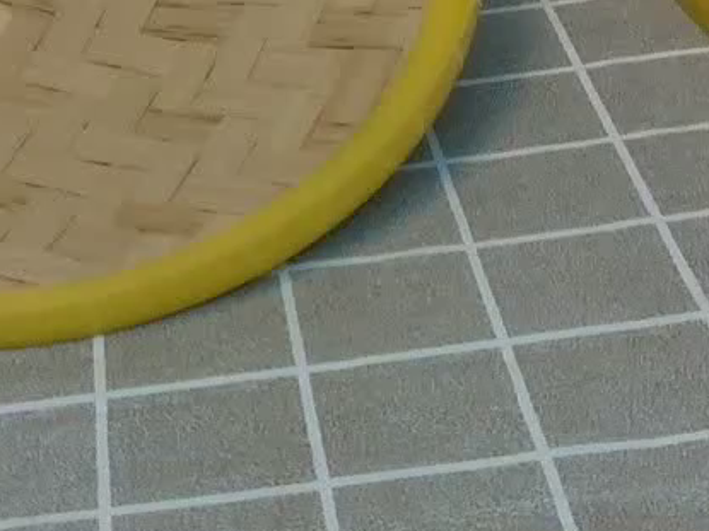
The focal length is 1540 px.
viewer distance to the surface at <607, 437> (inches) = 13.1
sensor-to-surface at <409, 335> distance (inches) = 14.3
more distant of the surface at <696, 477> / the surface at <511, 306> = surface at <511, 306>
